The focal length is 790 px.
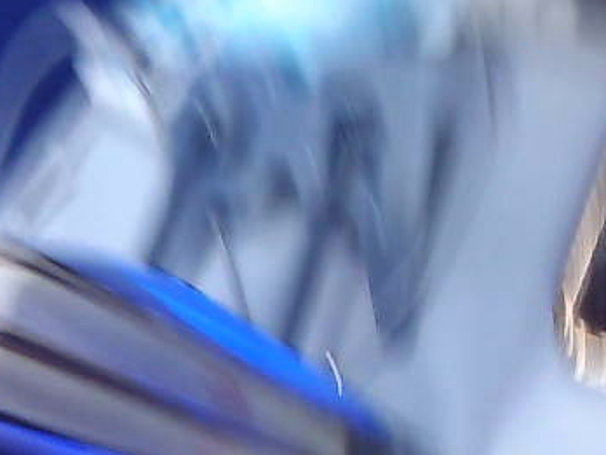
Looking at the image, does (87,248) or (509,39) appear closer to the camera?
(509,39)

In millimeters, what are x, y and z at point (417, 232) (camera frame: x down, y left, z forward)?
(3, -62, 431)

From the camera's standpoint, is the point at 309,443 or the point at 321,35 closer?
the point at 309,443

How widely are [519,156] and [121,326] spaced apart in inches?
10.15

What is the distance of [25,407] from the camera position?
0.241 m

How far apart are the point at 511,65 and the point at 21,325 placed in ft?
1.073

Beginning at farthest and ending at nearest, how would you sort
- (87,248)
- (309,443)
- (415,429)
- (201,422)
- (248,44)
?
(87,248)
(248,44)
(415,429)
(309,443)
(201,422)

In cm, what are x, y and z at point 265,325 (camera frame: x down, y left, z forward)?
(5.7, 2.2, 47.4)

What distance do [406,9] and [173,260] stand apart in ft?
0.714

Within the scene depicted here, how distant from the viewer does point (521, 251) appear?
41.2 centimetres

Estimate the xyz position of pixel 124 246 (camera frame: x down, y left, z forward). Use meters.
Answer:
(0.013, 0.126, 0.576)

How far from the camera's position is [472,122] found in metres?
0.459

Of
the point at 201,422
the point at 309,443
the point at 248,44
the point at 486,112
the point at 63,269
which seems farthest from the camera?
the point at 248,44

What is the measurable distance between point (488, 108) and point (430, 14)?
7.1 cm

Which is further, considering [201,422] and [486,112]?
[486,112]

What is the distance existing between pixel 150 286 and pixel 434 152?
24.1 cm

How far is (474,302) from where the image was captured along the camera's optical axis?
41.5cm

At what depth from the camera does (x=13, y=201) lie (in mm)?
652

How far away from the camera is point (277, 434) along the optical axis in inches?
13.17

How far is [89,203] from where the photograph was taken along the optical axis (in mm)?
616

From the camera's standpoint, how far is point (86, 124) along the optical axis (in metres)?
0.657

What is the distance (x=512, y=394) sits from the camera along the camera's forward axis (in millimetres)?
386

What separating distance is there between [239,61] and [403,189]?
16.1 cm
